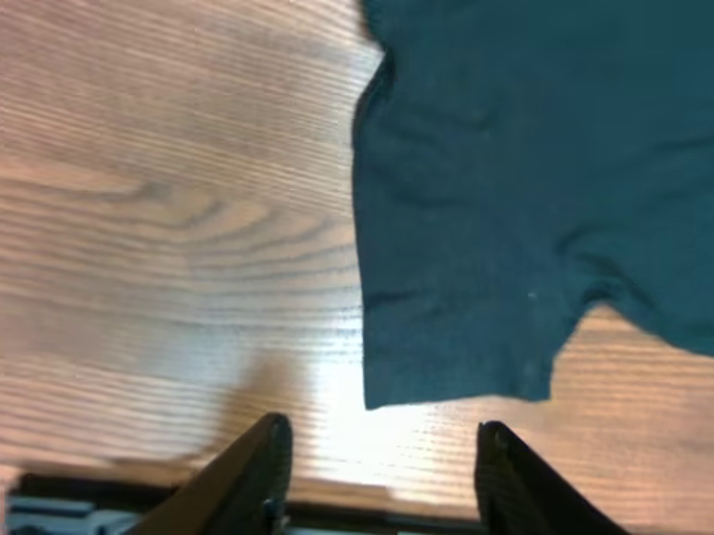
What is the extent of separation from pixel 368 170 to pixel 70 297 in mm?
186

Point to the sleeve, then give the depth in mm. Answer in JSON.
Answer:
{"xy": [460, 335], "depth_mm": 310}

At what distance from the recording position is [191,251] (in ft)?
0.929

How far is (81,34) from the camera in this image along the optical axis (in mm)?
245

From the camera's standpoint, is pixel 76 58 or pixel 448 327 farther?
pixel 448 327

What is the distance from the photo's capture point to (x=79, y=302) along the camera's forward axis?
0.288 meters

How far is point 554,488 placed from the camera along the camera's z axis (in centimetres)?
6.4

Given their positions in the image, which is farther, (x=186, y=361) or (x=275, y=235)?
(x=186, y=361)

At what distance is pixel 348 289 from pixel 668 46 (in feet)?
0.756

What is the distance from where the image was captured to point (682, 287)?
1.011ft

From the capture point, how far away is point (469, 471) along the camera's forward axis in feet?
1.135

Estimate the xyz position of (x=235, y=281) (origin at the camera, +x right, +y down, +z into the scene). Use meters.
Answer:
(-0.071, 0.008, 0.291)

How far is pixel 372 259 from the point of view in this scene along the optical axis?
11.45 inches

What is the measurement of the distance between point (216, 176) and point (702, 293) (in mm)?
321

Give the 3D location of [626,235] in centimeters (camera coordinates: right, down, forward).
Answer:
(17.1, -2.0, 29.4)

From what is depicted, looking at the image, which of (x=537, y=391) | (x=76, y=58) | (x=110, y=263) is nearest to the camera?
(x=76, y=58)

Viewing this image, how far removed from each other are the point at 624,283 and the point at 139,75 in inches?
12.19

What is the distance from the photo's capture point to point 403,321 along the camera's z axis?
305 millimetres
